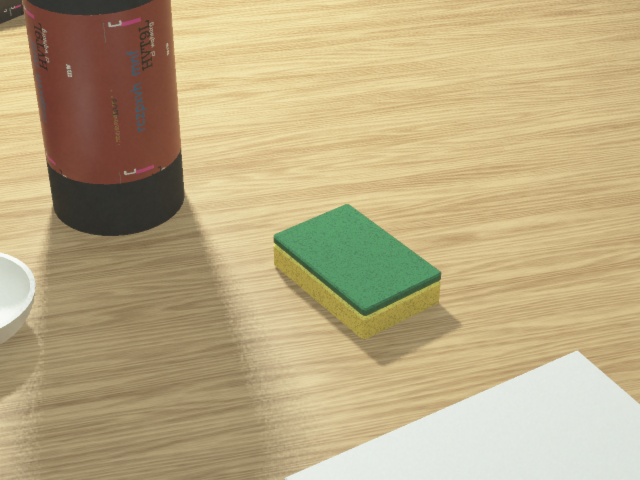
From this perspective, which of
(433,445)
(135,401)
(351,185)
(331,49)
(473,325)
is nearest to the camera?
(433,445)

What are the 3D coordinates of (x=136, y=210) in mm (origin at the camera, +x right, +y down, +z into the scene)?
(-117, -19, 770)

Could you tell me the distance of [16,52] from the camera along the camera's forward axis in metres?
0.984

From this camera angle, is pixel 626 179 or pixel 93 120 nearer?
pixel 93 120

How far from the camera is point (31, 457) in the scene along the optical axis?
0.619 m

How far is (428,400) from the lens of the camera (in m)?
0.655

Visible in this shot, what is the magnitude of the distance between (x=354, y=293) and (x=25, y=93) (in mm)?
371

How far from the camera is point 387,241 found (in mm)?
733

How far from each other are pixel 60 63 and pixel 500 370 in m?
0.311

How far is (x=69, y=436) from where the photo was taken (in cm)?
63.1

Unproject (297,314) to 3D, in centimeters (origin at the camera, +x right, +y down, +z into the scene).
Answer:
(-1.3, 4.4, 71.4)

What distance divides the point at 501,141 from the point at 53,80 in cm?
33.1

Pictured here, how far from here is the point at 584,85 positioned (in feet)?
3.098

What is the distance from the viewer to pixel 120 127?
0.732 m

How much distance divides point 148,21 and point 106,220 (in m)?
0.137

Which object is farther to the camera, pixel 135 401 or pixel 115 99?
pixel 115 99

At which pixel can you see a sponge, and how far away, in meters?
(357, 270), 0.709 meters

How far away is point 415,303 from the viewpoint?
0.706 m
